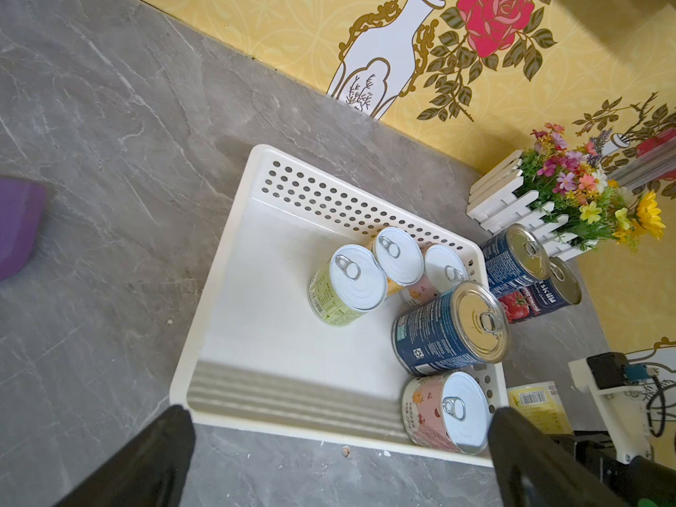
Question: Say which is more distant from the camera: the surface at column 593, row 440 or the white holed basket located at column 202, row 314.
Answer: the surface at column 593, row 440

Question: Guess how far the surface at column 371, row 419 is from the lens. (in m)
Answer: about 0.360 m

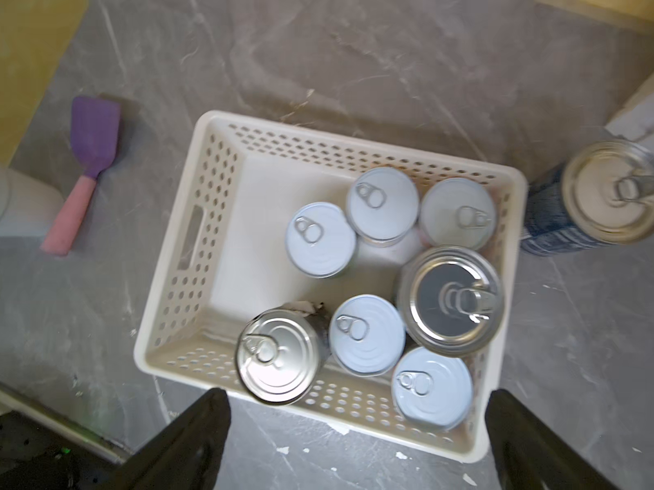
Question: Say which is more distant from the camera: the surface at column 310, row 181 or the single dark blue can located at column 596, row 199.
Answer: the surface at column 310, row 181

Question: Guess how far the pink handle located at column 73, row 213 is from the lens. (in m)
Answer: about 0.394 m

